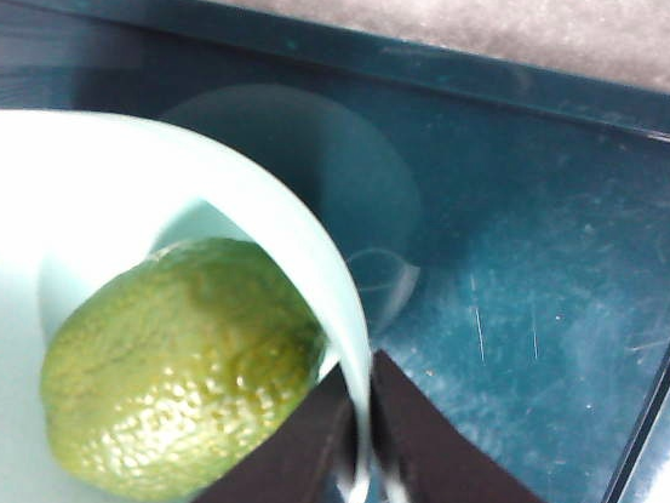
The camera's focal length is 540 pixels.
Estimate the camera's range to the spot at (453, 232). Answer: 14 centimeters
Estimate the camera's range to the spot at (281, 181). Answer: 15 centimeters
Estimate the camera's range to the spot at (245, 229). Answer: 10 centimeters
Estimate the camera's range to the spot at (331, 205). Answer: 15 centimeters
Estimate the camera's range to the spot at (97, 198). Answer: 15 centimeters
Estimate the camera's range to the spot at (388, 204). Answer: 15 centimeters
